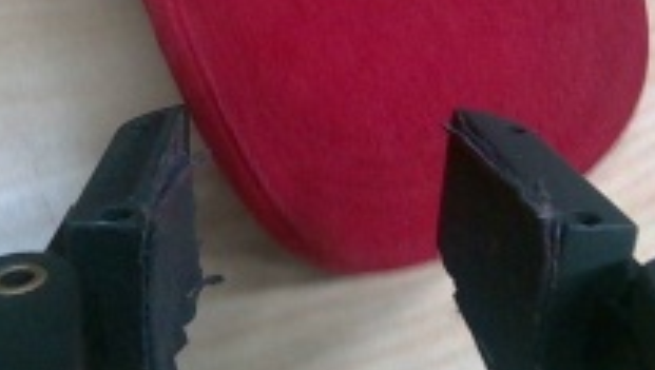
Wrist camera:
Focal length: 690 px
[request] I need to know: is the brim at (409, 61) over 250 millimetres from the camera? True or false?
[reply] false
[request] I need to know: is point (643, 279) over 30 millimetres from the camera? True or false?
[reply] true
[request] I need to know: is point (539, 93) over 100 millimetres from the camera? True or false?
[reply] true
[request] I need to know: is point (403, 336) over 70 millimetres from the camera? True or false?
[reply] true
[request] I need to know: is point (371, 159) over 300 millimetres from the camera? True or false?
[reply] false
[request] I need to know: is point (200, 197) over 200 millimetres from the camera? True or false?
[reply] false
